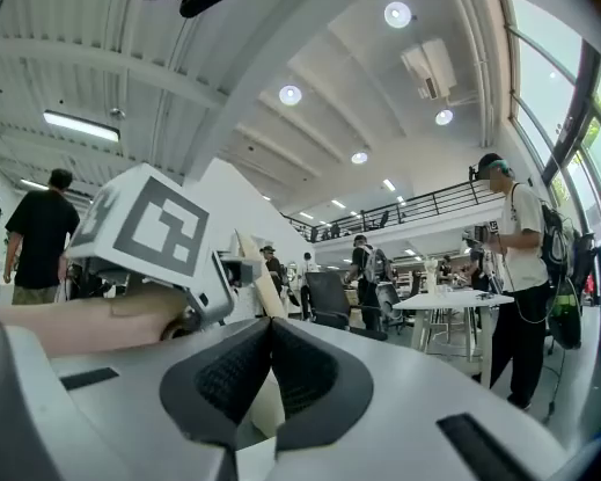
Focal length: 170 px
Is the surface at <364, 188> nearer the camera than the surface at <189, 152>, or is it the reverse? the surface at <189, 152>
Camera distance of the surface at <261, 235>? 4.02 metres
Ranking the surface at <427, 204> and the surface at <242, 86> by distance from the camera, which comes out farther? the surface at <427, 204>
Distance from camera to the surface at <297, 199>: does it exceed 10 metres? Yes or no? no
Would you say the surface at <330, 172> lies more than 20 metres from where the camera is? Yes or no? no
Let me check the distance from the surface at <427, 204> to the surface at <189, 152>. 6.40 metres
